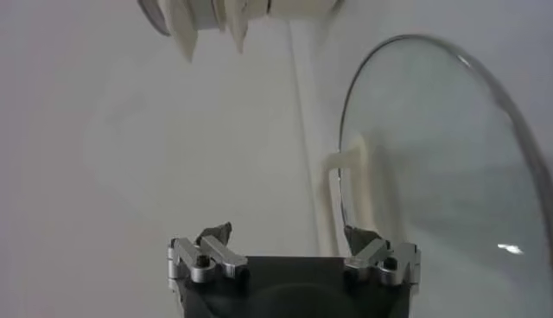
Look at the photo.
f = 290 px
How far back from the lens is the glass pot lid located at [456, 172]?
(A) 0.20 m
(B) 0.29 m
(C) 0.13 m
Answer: (A) 0.20 m
